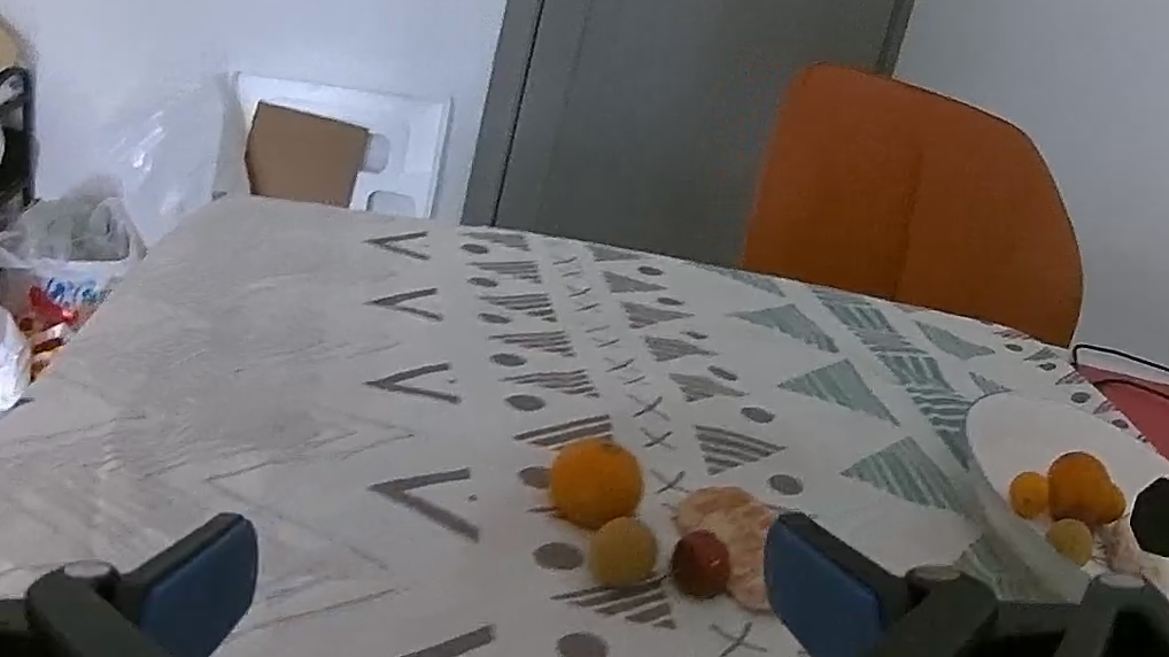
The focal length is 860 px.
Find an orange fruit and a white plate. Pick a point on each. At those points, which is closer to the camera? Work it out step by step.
Orange fruit: pixel (596, 485), depth ≈ 33.2 cm
White plate: pixel (1017, 433), depth ≈ 43.9 cm
Compare the depths: 33.2 < 43.9
Closer: orange fruit
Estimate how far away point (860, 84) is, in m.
0.875
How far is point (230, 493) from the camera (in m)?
0.308
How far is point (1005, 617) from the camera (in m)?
0.084
